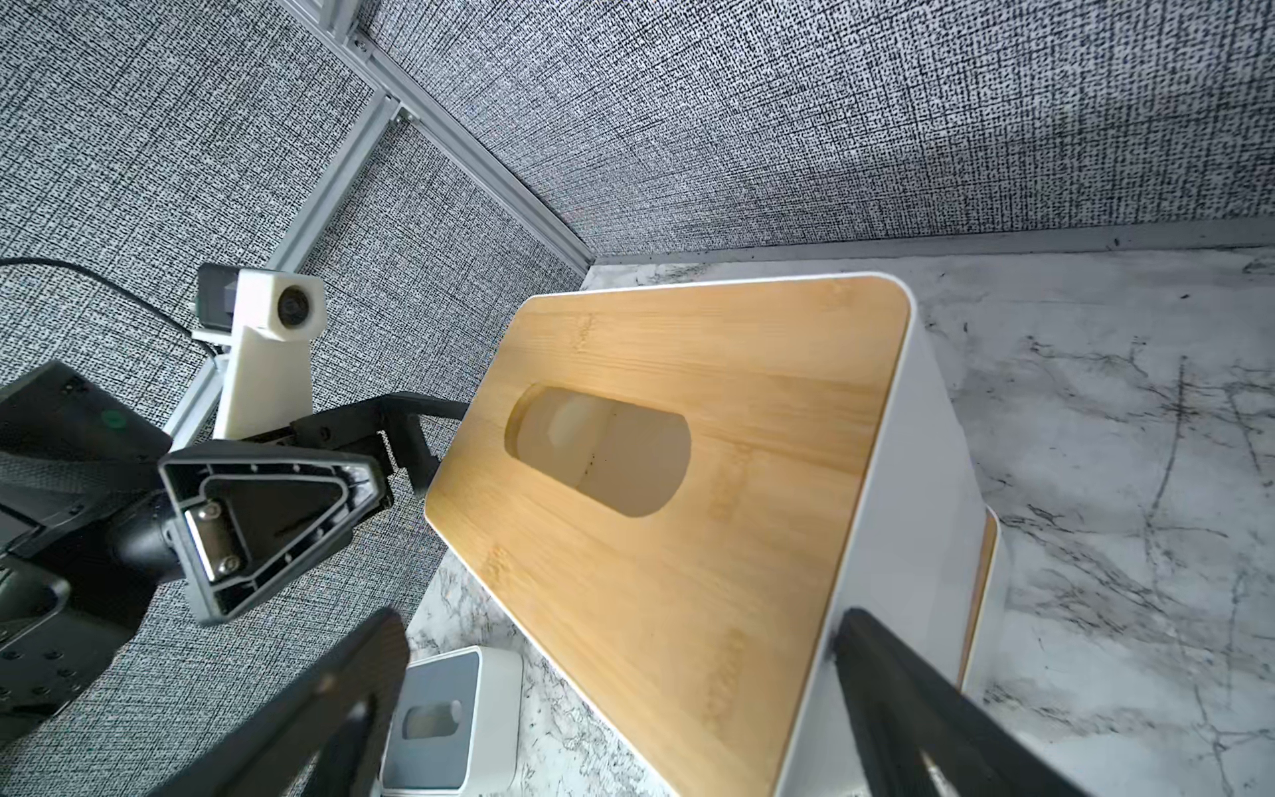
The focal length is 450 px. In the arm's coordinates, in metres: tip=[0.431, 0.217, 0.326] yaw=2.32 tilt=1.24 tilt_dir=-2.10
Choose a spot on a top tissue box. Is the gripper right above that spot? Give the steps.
Top tissue box: pixel (688, 552)
Where the gripper would land: (685, 657)
Gap right in the picture ~ 0.004 m
Gap up in the picture ~ 0.023 m
Picture right, in the arm's axes = (cos(yaw), sin(yaw)) = (cos(2.32), sin(2.32)) = (-0.681, 0.732)
Picture up, in the arm's axes = (-sin(yaw), cos(yaw)) = (-0.732, -0.681)
Move = gap right * picture right + gap up * picture up = 0.004 * (-0.681, 0.732) + 0.023 * (-0.732, -0.681) = (-0.020, -0.013) m
New position = tip + move = (0.431, 0.217) + (-0.020, -0.013) = (0.411, 0.204) m
Distance to move = sqrt((-0.020)**2 + (-0.013)**2) = 0.024 m
Lined up (within 0.02 m)? 0.024 >= 0.02, so no
